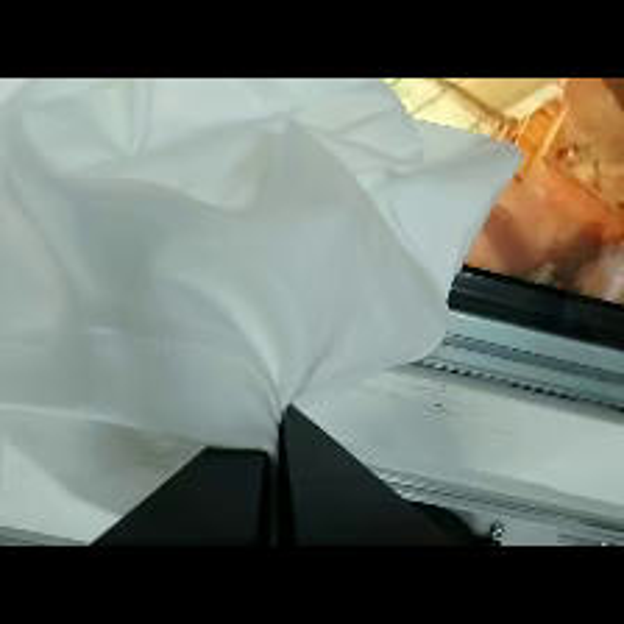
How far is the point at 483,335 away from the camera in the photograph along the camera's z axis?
36.5 cm

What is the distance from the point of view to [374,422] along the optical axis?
0.408 m

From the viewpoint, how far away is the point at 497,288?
0.351 m

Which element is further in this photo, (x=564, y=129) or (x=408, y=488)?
(x=408, y=488)

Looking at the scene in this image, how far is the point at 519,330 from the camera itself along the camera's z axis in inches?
14.13

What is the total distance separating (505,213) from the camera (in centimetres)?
33.4

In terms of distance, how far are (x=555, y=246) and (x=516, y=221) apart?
0.084ft

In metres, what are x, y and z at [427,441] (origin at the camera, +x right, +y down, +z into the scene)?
(0.101, 0.062, 0.413)

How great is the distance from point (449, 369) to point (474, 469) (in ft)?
0.264

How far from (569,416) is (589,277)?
0.093m

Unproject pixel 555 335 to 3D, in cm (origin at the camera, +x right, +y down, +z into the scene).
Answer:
(15.9, -0.6, 35.7)

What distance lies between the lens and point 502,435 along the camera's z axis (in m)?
0.405

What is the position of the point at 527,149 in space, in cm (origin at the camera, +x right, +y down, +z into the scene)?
(12.8, -9.9, 31.9)

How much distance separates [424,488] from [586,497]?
10.5 centimetres

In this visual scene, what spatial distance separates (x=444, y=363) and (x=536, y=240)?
0.284 feet

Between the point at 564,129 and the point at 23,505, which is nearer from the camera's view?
the point at 564,129

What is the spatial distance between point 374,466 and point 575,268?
0.174m

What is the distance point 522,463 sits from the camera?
0.414 meters

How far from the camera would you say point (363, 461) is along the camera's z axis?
423 mm

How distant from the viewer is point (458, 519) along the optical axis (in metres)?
0.436
